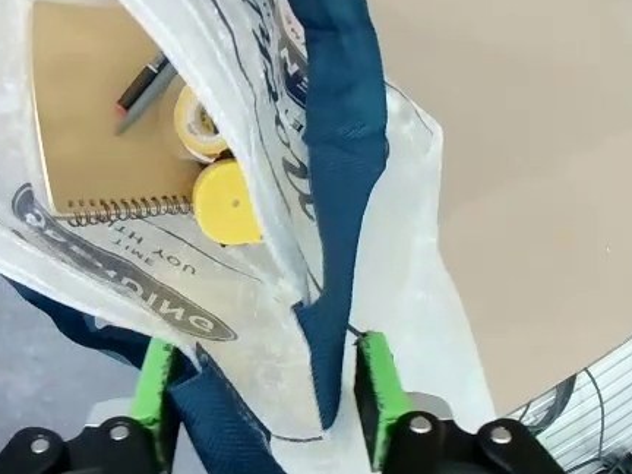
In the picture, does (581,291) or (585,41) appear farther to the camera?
(581,291)

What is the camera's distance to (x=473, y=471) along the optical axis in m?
0.097

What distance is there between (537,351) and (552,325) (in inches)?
1.17

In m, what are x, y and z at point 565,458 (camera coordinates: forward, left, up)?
(0.730, -0.400, -0.351)

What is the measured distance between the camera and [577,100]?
388 mm

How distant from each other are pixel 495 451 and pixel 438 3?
0.343 m

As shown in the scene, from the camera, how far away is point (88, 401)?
150.8cm

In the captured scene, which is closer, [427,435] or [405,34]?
[427,435]

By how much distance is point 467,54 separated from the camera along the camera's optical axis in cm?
37.2

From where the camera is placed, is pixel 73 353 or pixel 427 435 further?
pixel 73 353

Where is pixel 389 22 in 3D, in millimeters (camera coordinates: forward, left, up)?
(361, -55, 155)

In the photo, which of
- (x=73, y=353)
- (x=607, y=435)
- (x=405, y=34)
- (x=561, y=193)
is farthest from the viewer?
(x=73, y=353)

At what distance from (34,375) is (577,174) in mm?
1607

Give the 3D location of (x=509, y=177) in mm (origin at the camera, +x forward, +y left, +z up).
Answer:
(407, -157, 47)

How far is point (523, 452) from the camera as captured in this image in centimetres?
9.5

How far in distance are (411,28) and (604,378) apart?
58.9cm

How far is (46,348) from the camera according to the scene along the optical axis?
143.8cm

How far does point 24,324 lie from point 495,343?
1416 mm

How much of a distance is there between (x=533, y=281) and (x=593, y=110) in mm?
157

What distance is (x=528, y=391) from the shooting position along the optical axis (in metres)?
0.483

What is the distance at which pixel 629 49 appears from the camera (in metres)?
0.375

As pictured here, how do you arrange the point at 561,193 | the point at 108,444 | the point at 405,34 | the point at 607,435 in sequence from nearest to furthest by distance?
the point at 108,444, the point at 405,34, the point at 561,193, the point at 607,435

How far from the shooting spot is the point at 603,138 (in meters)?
0.401
